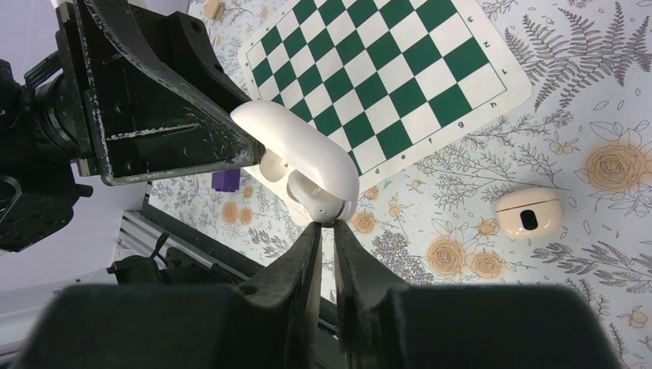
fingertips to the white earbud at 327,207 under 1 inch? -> Yes
